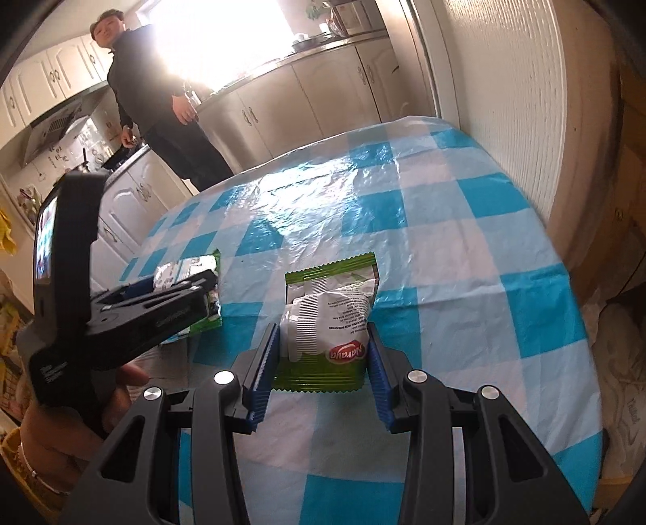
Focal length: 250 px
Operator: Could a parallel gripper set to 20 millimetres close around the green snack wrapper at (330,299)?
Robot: no
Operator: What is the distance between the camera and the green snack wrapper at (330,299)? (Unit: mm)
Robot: 120 millimetres
